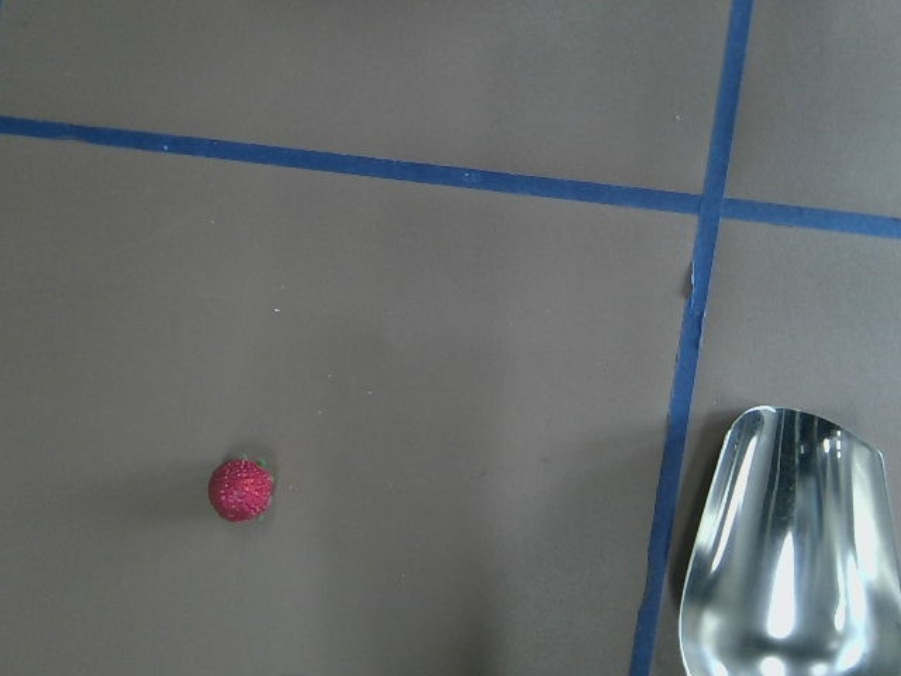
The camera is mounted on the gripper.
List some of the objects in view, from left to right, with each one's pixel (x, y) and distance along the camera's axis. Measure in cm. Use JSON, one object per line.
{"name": "red raspberry", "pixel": [238, 489], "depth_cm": 32.2}
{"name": "shiny metal cup", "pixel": [793, 571], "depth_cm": 30.4}

